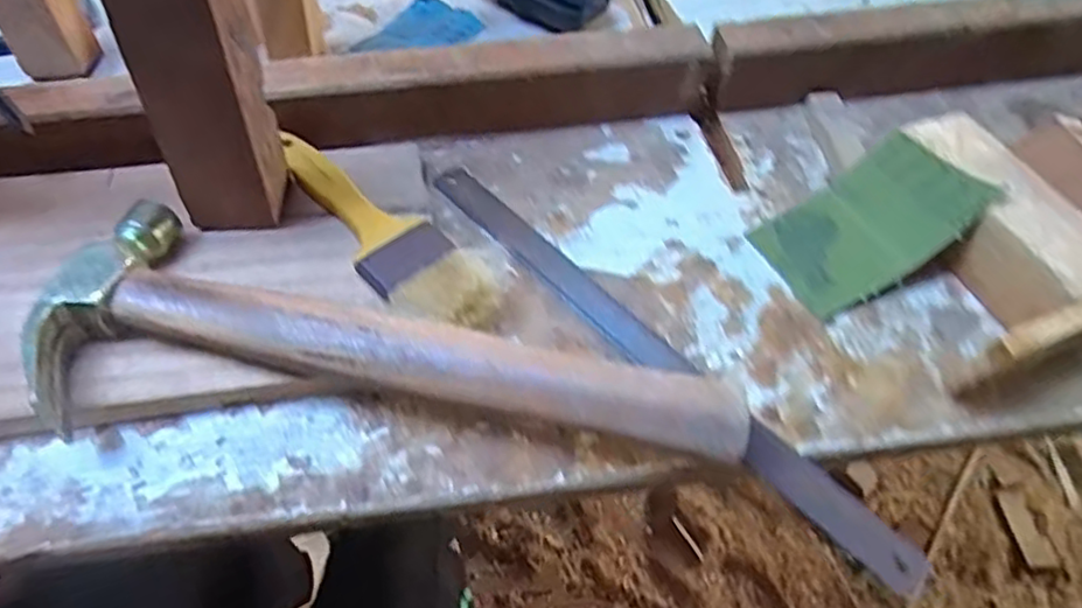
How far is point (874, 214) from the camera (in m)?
0.39
